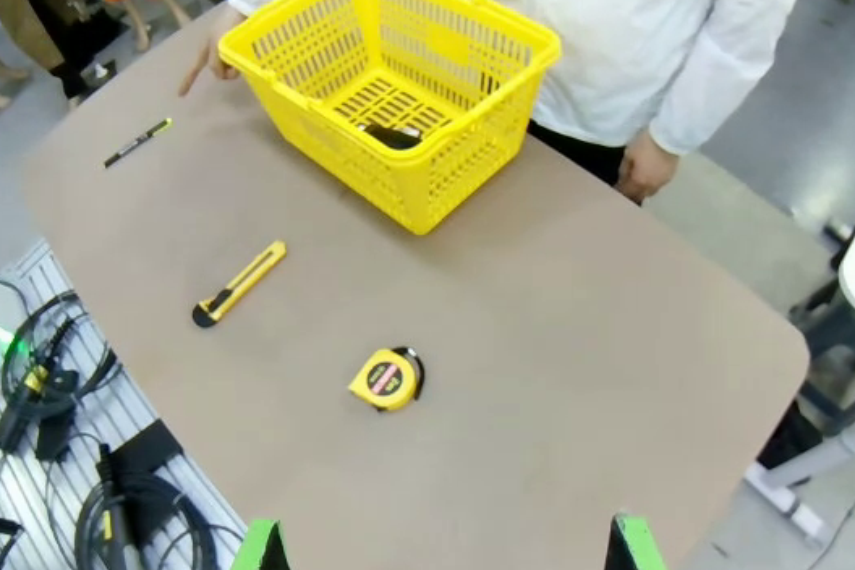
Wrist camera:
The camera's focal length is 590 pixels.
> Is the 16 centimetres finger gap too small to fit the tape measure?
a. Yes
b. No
b
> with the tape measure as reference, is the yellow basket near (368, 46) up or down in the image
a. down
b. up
b
